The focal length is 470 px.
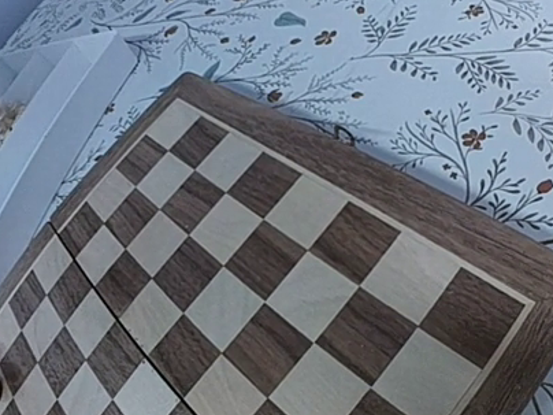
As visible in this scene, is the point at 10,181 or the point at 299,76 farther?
the point at 10,181

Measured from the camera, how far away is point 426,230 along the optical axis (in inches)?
7.45

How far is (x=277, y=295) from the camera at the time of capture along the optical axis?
0.661 ft

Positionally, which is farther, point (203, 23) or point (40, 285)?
point (203, 23)

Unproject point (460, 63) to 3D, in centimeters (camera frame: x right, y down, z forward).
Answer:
(11.1, -8.8, 26.0)

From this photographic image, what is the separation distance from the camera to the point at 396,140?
0.250 metres

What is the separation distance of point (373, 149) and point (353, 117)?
0.095 ft

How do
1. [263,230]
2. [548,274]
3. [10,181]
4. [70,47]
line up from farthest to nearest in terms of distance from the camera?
[70,47]
[10,181]
[263,230]
[548,274]

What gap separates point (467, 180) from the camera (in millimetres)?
220

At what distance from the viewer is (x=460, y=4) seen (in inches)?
11.30

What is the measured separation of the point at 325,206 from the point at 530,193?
0.101 meters

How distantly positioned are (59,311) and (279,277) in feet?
0.460

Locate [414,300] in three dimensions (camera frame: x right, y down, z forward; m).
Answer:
(0.054, 0.037, 0.176)

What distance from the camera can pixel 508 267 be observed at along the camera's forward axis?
16.6 centimetres

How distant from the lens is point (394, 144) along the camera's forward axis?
248mm

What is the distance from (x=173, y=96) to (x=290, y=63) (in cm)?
8.5

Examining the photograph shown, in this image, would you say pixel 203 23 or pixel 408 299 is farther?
pixel 203 23

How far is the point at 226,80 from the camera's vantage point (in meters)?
0.337

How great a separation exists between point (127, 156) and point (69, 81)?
0.195m

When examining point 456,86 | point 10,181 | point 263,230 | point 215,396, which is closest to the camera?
point 215,396

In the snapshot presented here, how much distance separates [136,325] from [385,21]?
253mm

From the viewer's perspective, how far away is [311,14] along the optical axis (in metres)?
0.342

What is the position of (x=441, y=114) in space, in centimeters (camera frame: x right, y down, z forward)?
(9.1, -5.2, 24.6)
